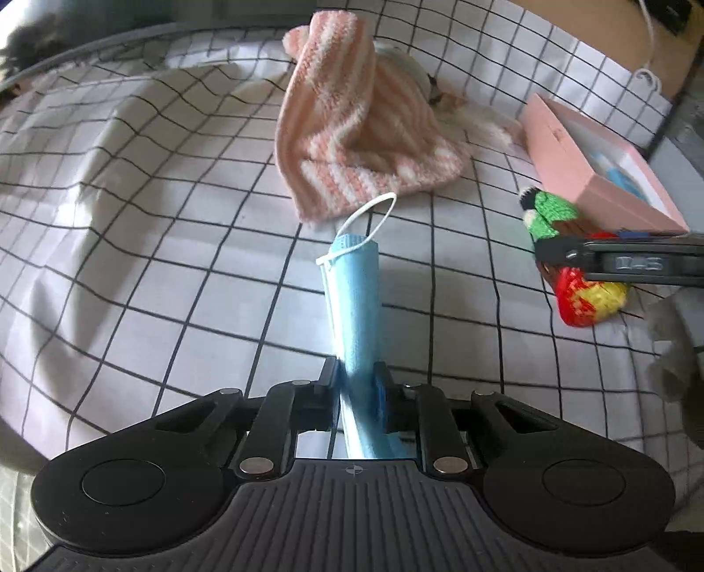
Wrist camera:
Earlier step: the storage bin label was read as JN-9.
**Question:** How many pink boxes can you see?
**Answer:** One.

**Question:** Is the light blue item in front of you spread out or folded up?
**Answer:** It is folded up into a long, narrow strip.

**Question:** What is the depth value of the cloth seen at (132, 247)? I need it in cm.
**Answer:** 19.8

**Question:** If you measured from the camera, would the point at (119, 318) or the point at (358, 180) be closer?
**Answer:** point at (119, 318)

**Question:** What's the z-distance of the point at (574, 320) from the camera? I need it in cm.
**Answer:** 19.7

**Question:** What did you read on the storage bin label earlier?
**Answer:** JN-9

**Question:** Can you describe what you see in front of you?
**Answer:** I see a surface covered with a white cloth that has a dark grid pattern. A light blue item with a white loop lies in front of my gripper, with a pink and white striped cloth behind it. On the right are a colourful toy, a pink box and part of another dark device.

**Question:** Which would the camera see as farther away: the point at (514, 430) or the point at (472, 285)?
**Answer:** point at (472, 285)

